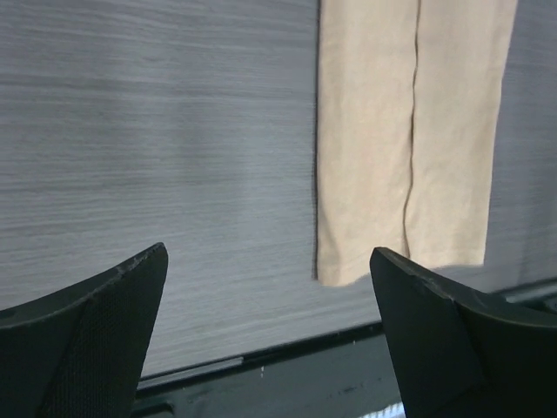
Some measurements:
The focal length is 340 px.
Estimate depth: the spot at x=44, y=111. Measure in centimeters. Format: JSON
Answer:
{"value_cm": 21.1}
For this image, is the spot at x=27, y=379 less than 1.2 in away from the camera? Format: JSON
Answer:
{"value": false}
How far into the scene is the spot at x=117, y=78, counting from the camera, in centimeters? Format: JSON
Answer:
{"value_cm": 22.3}
